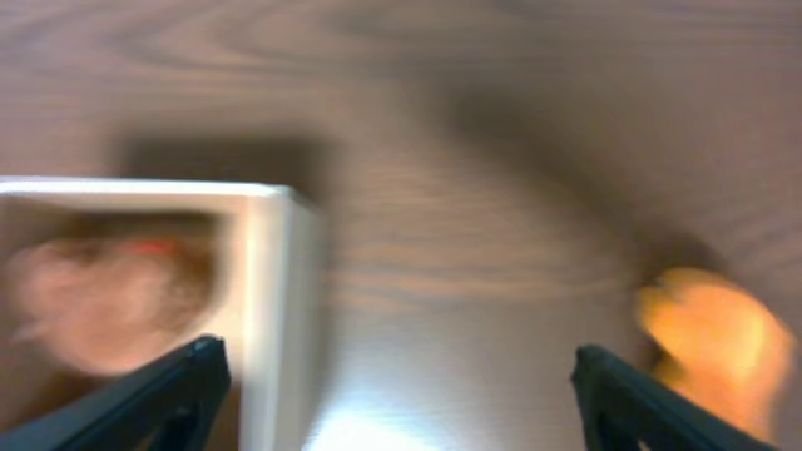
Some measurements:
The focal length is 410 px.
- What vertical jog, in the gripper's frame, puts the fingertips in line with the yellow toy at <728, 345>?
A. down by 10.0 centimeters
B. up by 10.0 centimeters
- A
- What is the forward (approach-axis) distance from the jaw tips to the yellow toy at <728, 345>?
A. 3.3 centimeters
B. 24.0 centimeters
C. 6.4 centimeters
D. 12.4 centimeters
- D
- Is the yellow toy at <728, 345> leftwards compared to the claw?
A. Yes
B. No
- B
